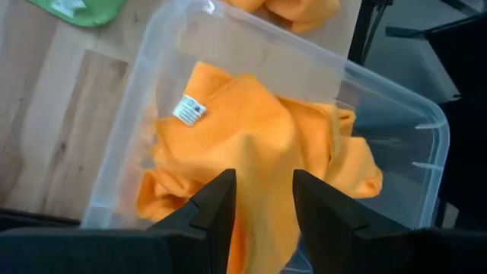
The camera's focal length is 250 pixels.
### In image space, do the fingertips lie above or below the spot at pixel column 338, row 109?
The fingertips appear below the spot at pixel column 338, row 109 in the shot.

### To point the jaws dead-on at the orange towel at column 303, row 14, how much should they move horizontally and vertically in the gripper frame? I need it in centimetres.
It's 5.5 centimetres to the right and 9.3 centimetres up.

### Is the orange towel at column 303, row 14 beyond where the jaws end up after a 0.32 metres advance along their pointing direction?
no

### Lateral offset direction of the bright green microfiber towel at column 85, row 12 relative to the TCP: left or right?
Left, that's it.

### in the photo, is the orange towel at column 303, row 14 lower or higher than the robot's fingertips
The orange towel at column 303, row 14 is higher in the photo.

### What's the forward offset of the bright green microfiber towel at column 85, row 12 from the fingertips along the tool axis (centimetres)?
Still 18.6 centimetres.

